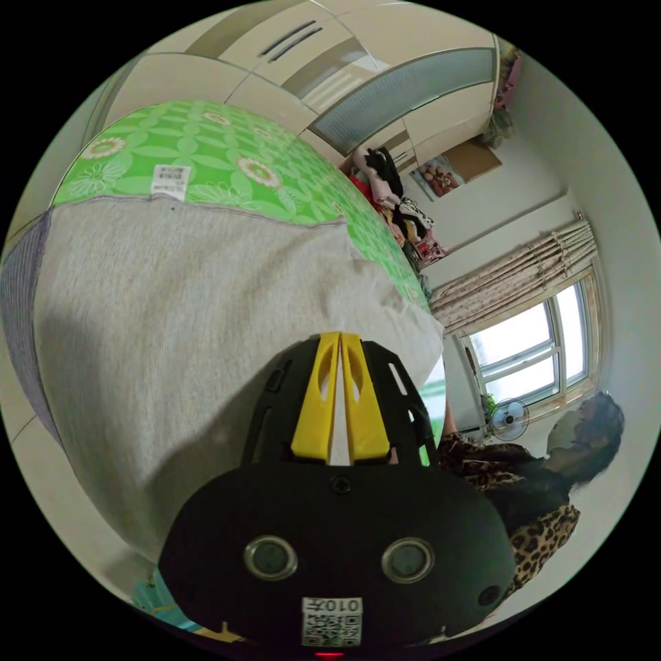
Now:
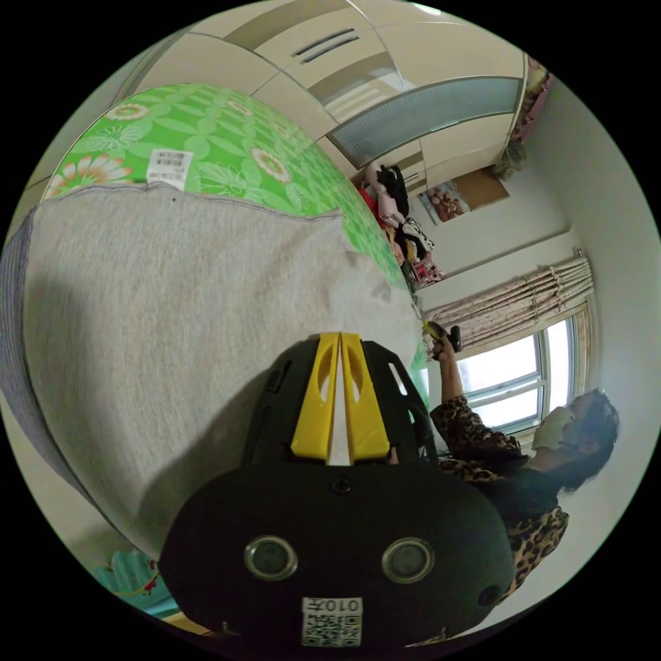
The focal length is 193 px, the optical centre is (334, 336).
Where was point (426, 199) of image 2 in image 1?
[419, 176]
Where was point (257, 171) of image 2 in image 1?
[247, 182]
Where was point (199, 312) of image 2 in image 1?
[222, 337]
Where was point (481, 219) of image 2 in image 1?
[477, 190]
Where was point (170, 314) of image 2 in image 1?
[196, 344]
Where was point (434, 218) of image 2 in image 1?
[429, 194]
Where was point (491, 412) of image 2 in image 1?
[509, 383]
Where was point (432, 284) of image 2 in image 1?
[436, 261]
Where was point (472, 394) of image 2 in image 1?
[489, 367]
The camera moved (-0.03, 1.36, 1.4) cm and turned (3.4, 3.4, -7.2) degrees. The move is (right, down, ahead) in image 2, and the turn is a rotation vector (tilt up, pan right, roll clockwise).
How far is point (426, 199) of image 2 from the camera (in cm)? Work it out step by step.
Match in image 1: (419, 176)
Lens distortion: too large to triangulate
Depth ≈ 221.5 cm
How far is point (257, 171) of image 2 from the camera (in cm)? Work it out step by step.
Match in image 1: (247, 182)
Lens distortion: too large to triangulate
Depth ≈ 23.2 cm
